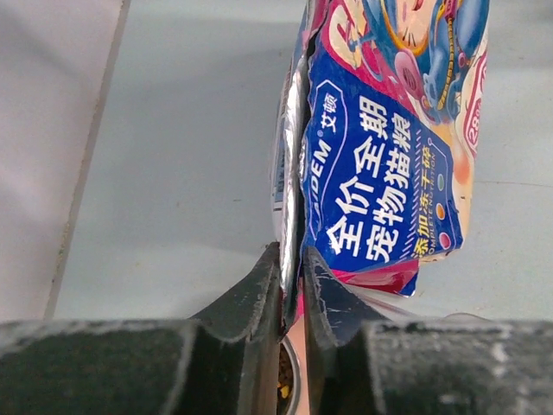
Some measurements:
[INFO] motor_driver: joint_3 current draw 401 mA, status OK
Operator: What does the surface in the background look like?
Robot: Smooth, pale grey, like a tiled floor
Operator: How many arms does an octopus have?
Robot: Eight
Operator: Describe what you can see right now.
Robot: My dark gripper jaws are at the bottom of the view, closed around the silver edge of a colourful bag with large white Chinese text on blue, labelled as pet cat food. Part of a round container with brown pieces inside shows below, between the jaws. Behind everything is a smooth, pale grey surface.
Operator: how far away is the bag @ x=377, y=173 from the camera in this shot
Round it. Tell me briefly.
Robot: Approximately 8 in.
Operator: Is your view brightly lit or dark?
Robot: Fairly brightly lit
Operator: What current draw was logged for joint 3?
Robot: 401 mA
